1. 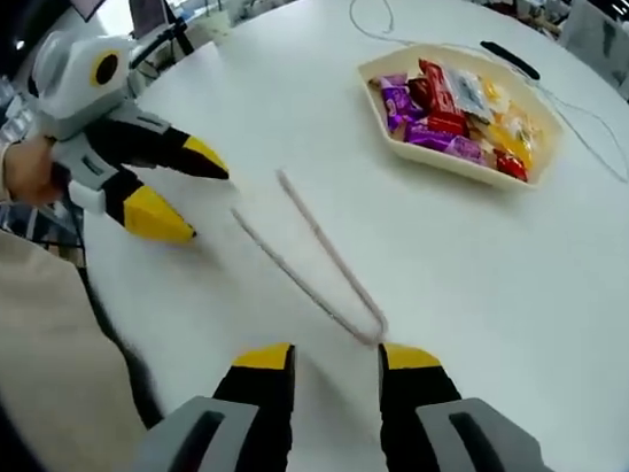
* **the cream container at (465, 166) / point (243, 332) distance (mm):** 195
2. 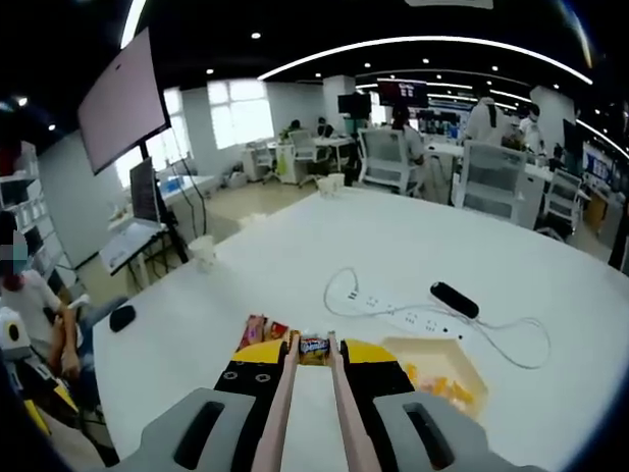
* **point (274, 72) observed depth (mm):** 3905
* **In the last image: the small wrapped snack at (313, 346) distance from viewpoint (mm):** 108
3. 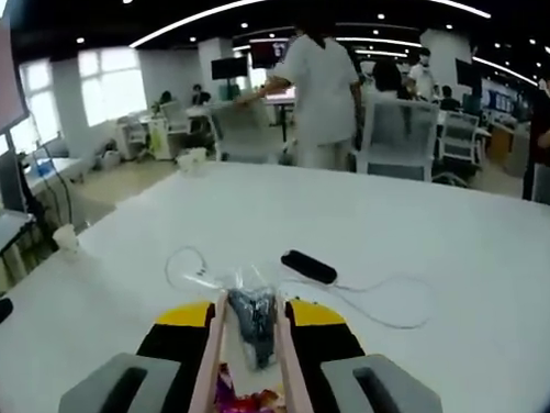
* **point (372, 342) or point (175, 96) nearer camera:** point (372, 342)
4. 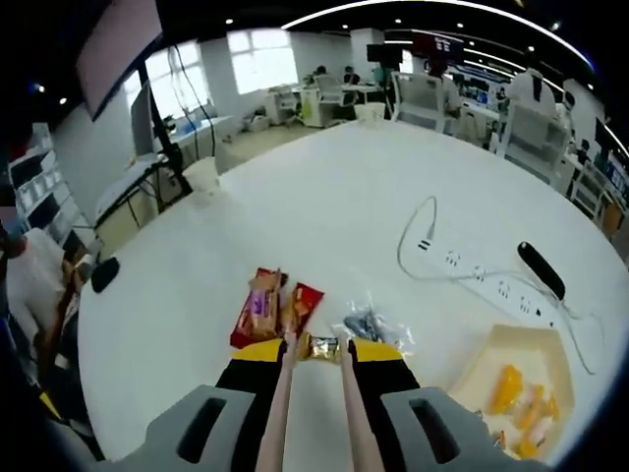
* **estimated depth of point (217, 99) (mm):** 3183
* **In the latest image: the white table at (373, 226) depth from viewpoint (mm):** 279
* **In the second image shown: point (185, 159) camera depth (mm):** 3771
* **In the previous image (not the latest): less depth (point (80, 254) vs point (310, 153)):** point (80, 254)
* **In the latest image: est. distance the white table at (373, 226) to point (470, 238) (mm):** 146
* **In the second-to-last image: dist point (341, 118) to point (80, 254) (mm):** 1319
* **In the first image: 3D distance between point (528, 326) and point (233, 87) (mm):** 430
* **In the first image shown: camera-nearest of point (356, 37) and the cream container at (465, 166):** cream container at (465, 166)
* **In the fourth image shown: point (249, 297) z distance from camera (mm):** 189
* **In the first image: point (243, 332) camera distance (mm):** 160
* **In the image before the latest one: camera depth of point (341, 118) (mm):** 1187
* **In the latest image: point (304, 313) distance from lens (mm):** 191
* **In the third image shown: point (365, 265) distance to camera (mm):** 443
